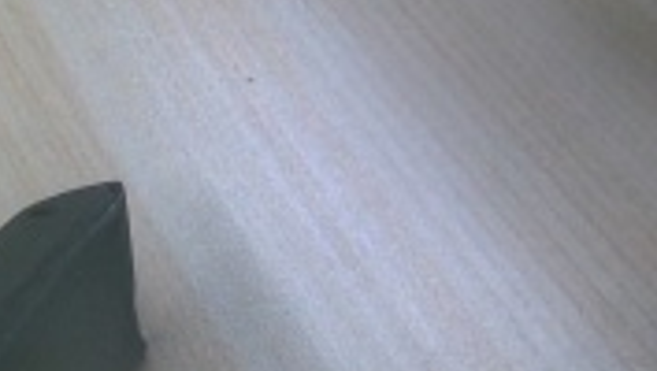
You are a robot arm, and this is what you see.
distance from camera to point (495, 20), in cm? 12.5 centimetres.
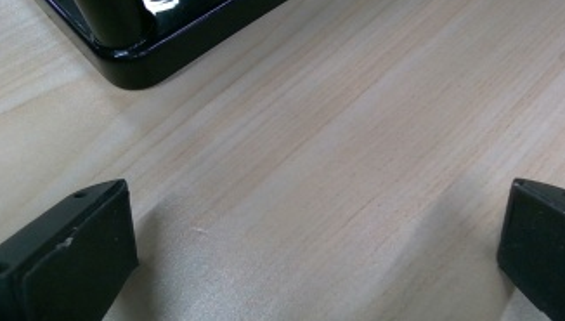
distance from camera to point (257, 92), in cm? 12.0 centimetres.
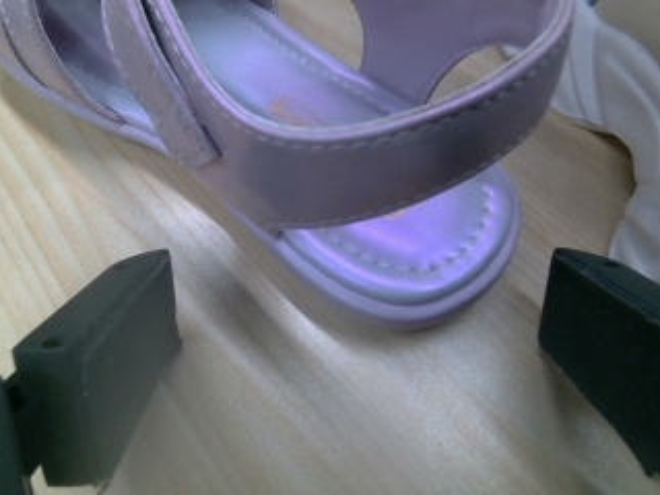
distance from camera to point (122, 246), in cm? 11.2 centimetres.
